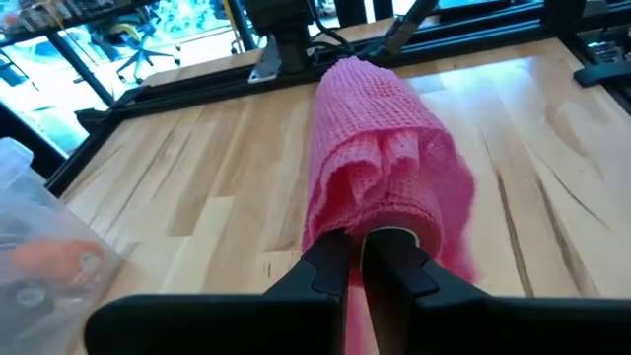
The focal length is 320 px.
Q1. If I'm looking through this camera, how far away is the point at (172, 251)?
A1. 13.9 inches.

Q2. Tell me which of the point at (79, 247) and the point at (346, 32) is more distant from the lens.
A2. The point at (346, 32).

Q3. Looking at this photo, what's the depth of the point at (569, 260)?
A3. 9.4 inches.

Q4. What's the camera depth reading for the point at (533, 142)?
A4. 12.7 inches.

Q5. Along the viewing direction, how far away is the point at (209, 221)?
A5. 14.6 inches.

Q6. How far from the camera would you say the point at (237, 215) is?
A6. 14.4 inches.

